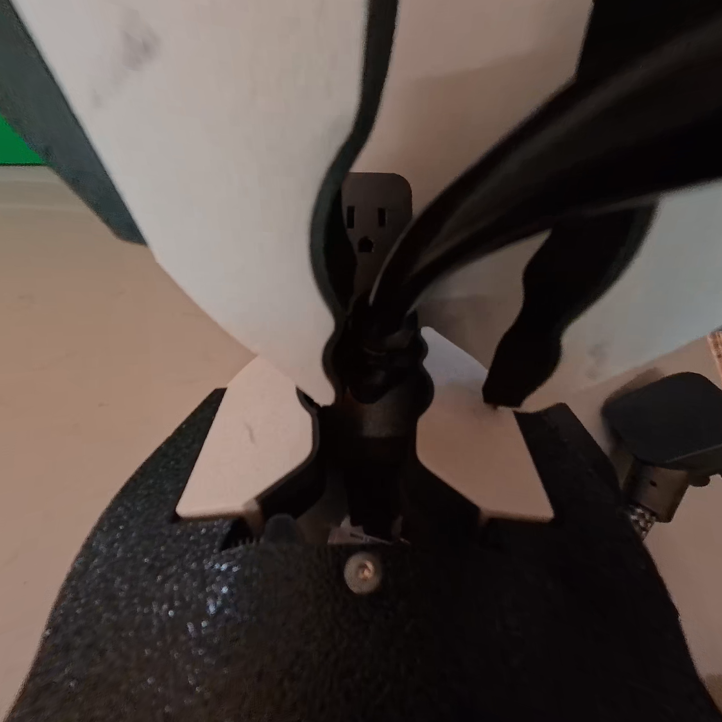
Report the depth value at point <9, 321>. approximately 0.152 m
Report the depth value at point <74, 520>. approximately 0.135 m
Report the depth value at the black plug @ <377, 423>. approximately 0.103 m
Report the depth value at the tan table @ <72, 346>. approximately 0.149 m
Report the depth value at the black power strip @ <375, 220>. approximately 0.105 m
Report the depth value at point <640, 343>. approximately 0.047 m
